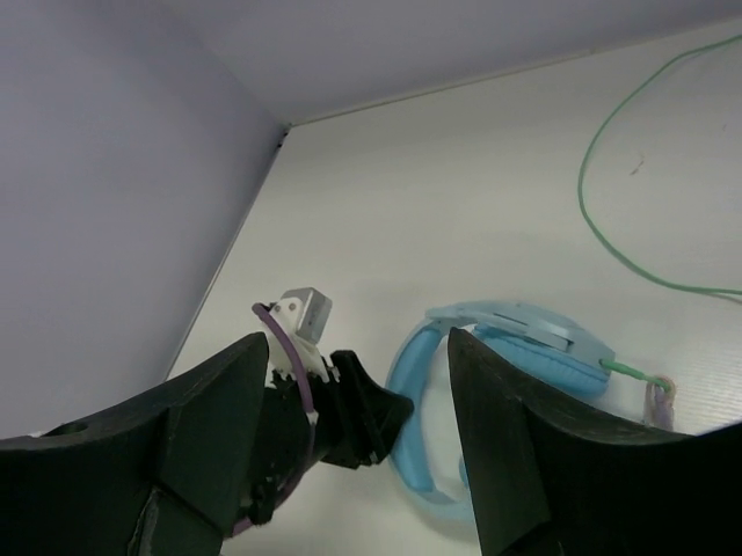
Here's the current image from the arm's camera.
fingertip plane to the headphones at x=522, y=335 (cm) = 11.5
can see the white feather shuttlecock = false
